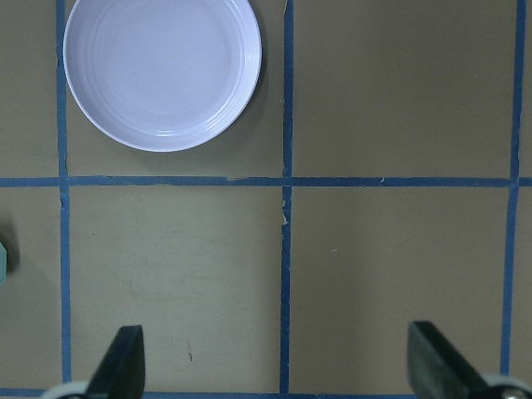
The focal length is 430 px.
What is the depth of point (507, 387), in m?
0.106
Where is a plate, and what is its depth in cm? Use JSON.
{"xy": [163, 44], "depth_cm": 46.0}
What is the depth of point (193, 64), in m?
0.460
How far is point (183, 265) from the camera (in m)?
0.475
